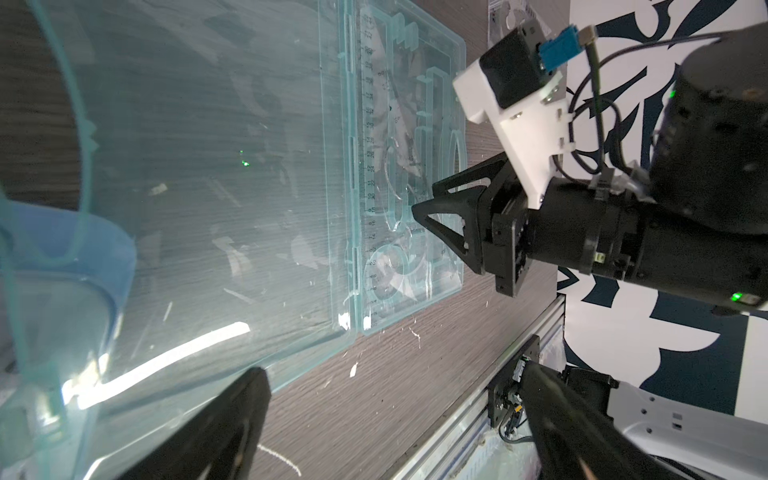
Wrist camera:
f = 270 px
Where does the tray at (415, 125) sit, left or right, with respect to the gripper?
Right

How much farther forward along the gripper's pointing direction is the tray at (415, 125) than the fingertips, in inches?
8.2 in

